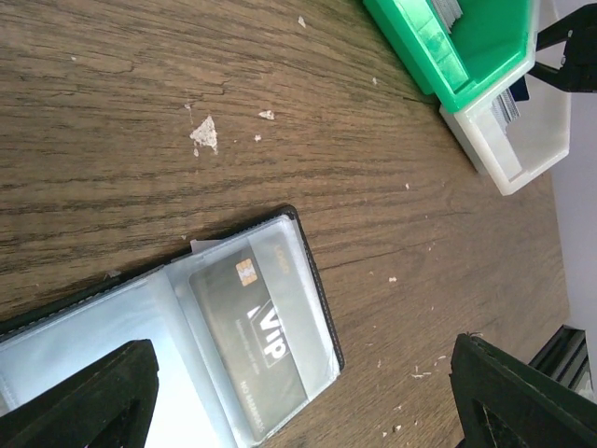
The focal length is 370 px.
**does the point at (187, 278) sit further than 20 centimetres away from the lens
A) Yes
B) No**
B

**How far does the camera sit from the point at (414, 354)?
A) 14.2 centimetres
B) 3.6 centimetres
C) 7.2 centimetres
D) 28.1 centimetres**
D

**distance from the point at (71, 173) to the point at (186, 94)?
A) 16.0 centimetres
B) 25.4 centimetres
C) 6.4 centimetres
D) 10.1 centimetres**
C

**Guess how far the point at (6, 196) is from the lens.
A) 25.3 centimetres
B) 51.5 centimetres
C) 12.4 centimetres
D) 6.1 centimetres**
C

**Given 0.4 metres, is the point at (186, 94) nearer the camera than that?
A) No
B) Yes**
B

